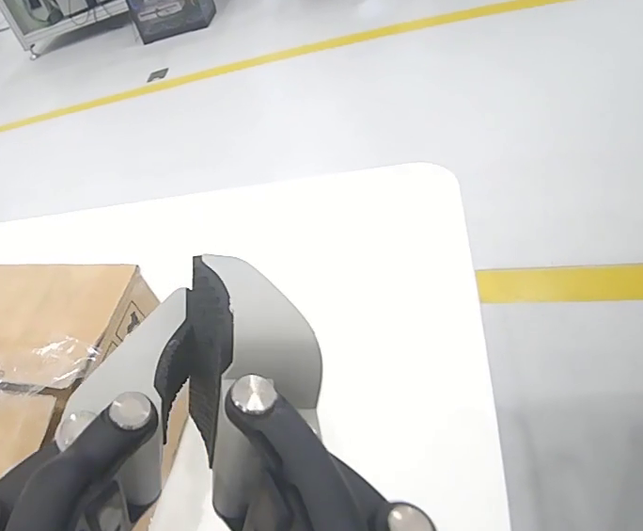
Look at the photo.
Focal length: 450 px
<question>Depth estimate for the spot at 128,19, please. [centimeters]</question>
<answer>The depth is 311.5 cm.</answer>
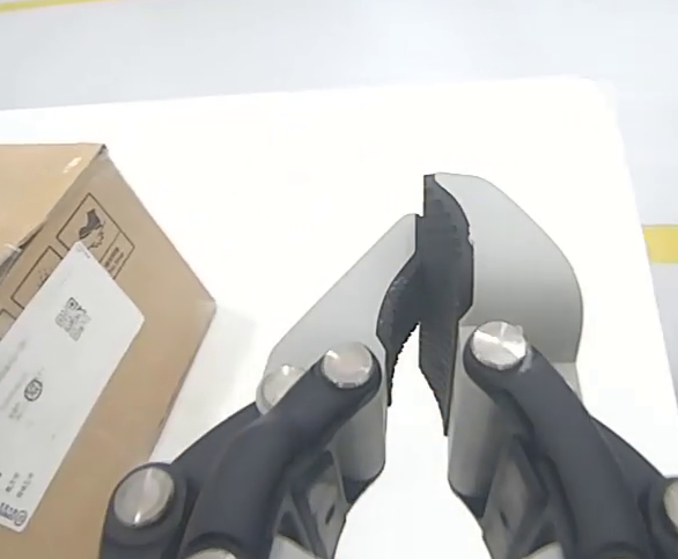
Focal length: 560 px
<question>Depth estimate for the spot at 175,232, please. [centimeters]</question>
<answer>The depth is 51.4 cm.</answer>
